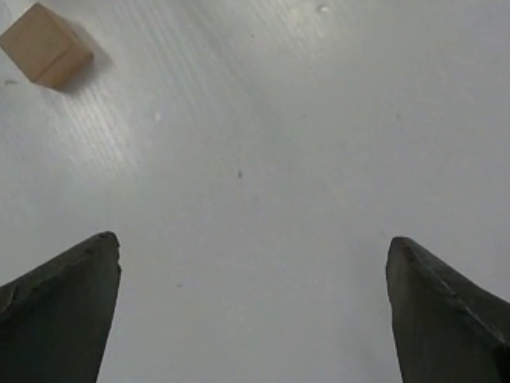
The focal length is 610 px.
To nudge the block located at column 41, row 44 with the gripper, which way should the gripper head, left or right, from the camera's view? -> left
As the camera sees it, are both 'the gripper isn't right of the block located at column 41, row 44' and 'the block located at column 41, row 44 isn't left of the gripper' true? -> no
